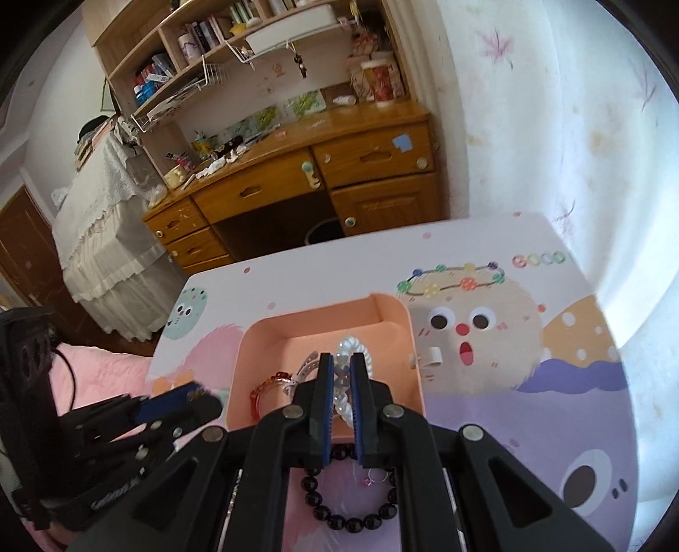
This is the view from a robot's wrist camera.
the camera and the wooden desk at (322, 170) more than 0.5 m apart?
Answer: yes
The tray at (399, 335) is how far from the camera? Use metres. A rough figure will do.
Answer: Relative to the camera, the tray at (399, 335) sits at a depth of 0.26 m.
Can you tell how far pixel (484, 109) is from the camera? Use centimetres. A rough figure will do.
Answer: Looking through the camera, pixel (484, 109) is about 26 cm away.
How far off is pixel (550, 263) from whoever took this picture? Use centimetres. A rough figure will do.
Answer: The range from the camera to pixel (550, 263) is 25 cm.
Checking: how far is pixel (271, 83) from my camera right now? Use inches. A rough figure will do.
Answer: The distance between the lens and pixel (271, 83) is 34 in.
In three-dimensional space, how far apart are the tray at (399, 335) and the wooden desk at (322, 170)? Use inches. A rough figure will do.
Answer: The Euclidean distance from the tray at (399, 335) to the wooden desk at (322, 170) measures 24 in.
